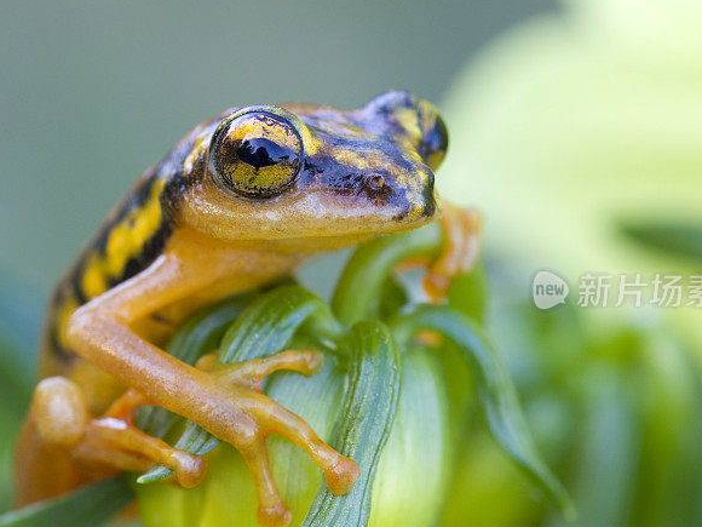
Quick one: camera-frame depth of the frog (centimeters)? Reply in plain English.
I'd say 7.8 centimeters.

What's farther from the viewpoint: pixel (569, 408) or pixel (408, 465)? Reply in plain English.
Pixel (569, 408) sits farther back.

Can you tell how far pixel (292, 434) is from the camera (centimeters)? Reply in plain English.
Its depth is about 6.9 centimeters.

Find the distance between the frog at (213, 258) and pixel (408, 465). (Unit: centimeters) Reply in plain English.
Best guess: 1.5 centimeters.

